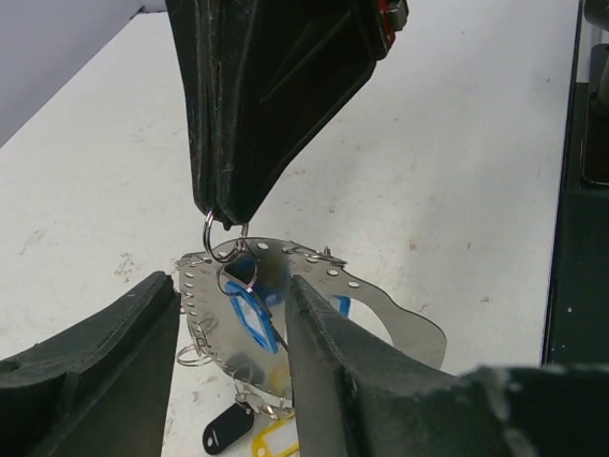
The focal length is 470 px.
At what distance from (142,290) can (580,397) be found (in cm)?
10.5

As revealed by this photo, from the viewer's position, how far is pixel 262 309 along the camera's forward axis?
17.4 cm

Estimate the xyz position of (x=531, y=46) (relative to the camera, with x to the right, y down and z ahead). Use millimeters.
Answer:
(245, -199, 540)

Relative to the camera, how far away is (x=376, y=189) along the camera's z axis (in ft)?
1.457

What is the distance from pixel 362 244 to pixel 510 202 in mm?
126

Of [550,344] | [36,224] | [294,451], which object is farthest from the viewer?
[36,224]

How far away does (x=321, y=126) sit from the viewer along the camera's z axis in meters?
0.166

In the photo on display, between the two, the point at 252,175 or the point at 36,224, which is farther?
the point at 36,224

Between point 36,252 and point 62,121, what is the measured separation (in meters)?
0.258

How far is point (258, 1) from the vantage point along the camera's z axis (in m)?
0.129

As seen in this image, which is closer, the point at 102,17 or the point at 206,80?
the point at 206,80

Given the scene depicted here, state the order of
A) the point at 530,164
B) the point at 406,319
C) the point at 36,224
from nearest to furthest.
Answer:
the point at 406,319 → the point at 530,164 → the point at 36,224

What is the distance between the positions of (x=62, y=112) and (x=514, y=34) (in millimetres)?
612

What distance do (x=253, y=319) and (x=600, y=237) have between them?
30.7 cm

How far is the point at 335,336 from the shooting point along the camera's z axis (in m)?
0.093

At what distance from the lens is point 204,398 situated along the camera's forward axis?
339 mm

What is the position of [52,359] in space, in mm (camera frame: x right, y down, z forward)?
(-42, 22, 73)

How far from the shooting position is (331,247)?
410mm

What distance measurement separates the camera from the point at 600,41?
522 millimetres

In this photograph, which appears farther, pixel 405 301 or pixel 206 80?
pixel 405 301

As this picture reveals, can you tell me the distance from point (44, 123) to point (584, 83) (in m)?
0.679

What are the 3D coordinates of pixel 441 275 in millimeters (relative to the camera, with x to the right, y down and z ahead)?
(104, 36, 375)

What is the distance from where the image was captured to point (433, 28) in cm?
60.1
